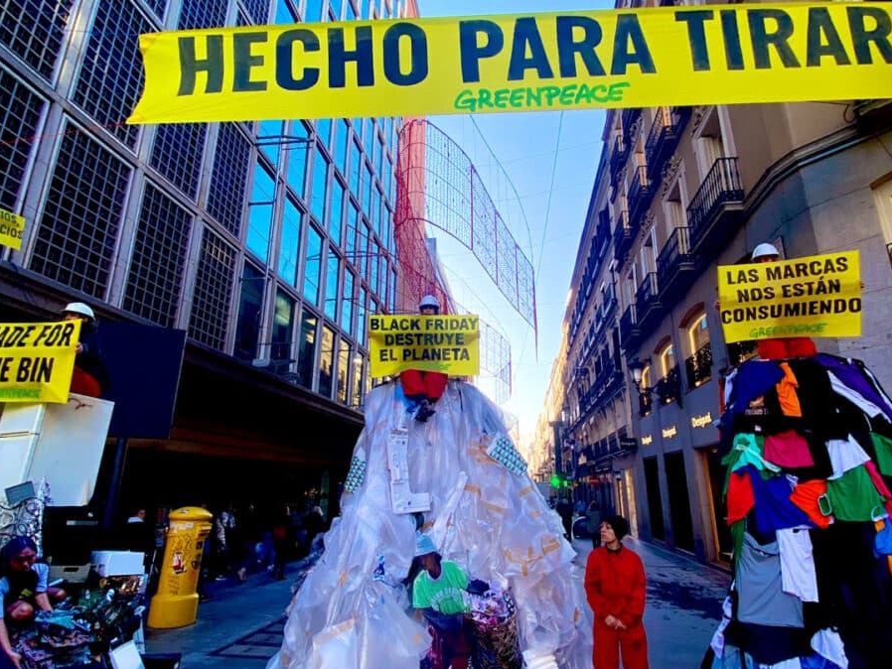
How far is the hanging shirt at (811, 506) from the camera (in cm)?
354.7
